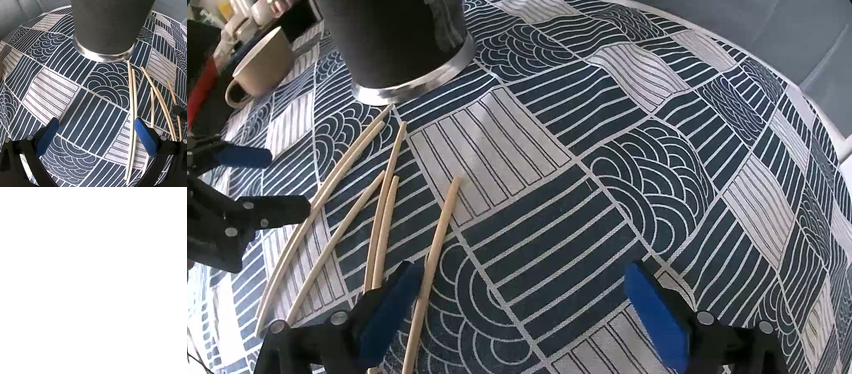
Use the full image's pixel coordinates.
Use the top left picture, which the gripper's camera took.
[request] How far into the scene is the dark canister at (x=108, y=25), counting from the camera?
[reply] It's roughly 7.9 cm from the lens.
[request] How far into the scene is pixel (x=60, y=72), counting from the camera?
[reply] It's roughly 12.9 cm from the lens.
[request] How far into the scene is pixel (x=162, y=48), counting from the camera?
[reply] It's roughly 15.4 cm from the lens.
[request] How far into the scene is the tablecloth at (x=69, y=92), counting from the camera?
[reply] It's roughly 12.1 cm from the lens.
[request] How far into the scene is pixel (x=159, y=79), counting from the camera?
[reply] It's roughly 12.9 cm from the lens.
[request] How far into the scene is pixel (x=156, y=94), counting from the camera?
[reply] It's roughly 12.1 cm from the lens.
